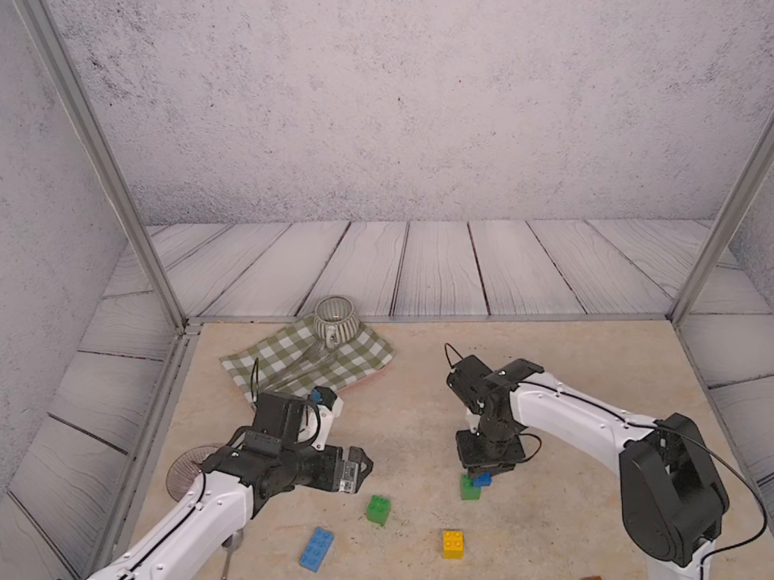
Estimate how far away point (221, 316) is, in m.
1.269
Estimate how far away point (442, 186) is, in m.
1.026
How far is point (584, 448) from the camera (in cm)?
59.9
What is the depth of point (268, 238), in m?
1.111
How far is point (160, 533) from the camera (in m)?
0.501
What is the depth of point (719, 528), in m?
0.555
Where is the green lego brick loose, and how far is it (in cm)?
(377, 507), 90.0 cm
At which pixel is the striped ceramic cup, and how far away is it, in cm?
(336, 322), 113.1 cm
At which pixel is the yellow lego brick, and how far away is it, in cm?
(453, 542), 85.5 cm
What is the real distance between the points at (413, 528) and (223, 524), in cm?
42.9
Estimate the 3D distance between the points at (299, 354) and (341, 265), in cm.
21.8
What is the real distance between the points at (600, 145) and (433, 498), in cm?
70.8
